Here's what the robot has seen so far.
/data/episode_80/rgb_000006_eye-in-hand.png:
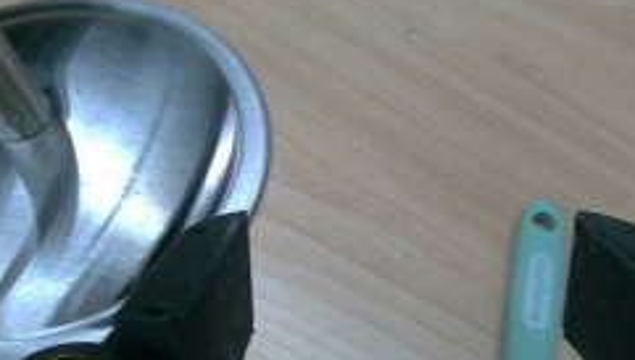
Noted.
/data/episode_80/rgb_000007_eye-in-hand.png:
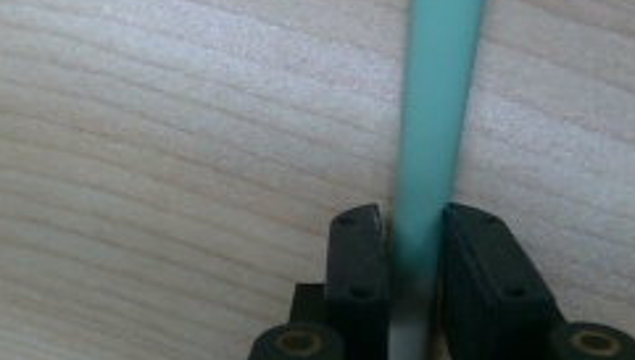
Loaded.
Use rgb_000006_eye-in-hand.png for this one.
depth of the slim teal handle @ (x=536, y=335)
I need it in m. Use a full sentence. The depth of the slim teal handle @ (x=536, y=335) is 0.156m.
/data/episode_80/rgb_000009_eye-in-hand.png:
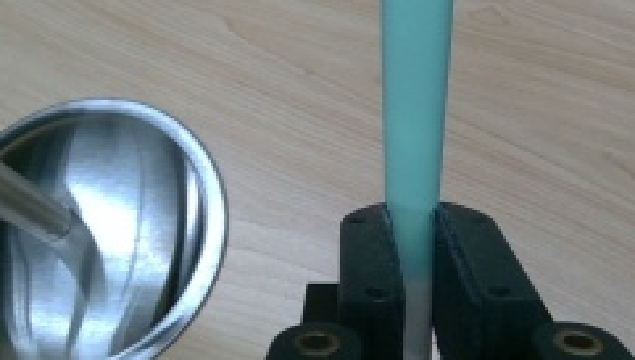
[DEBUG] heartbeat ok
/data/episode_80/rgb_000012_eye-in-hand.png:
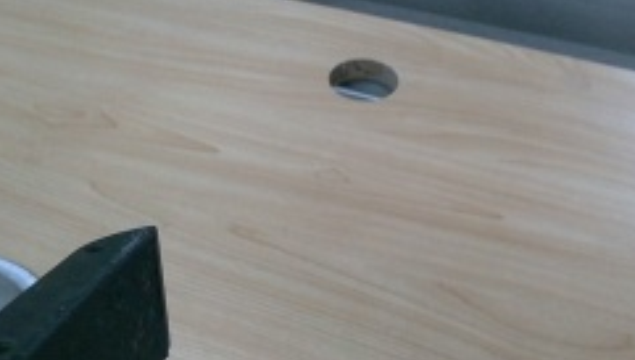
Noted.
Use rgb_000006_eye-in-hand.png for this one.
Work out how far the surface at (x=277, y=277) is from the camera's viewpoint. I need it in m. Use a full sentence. As far as I can tell, the surface at (x=277, y=277) is 0.173m from the camera.
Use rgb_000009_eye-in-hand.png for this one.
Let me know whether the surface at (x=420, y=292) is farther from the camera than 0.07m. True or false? True.
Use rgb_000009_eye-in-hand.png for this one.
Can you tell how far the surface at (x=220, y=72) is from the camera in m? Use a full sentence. The surface at (x=220, y=72) is at a depth of 0.309m.
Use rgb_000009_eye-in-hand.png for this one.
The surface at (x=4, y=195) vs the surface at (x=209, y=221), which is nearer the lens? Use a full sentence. Looking at the surface at (x=4, y=195) and the surface at (x=209, y=221), what sits nearer the lens is the surface at (x=4, y=195).
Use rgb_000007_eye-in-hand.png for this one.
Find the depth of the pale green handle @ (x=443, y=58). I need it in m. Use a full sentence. The pale green handle @ (x=443, y=58) has a depth from the camera of 0.089m.
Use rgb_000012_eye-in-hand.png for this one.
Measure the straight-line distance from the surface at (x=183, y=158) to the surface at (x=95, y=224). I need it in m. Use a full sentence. Measured point to point, the surface at (x=183, y=158) and the surface at (x=95, y=224) are 0.065m apart.
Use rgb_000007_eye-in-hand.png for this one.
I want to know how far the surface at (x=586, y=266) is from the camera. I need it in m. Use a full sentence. In camera coordinates, the surface at (x=586, y=266) has a depth of 0.106m.
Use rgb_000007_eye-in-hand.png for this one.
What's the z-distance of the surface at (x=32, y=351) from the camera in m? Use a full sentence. Along the camera's viewing axis, the surface at (x=32, y=351) is 0.121m out.
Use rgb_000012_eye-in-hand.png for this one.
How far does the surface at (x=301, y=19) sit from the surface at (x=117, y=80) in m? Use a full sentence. Measured in 3D, the distance from the surface at (x=117, y=80) to the surface at (x=301, y=19) is 0.150m.
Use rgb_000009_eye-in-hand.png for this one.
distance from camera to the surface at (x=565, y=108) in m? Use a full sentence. Along the camera's viewing axis, the surface at (x=565, y=108) is 0.273m out.
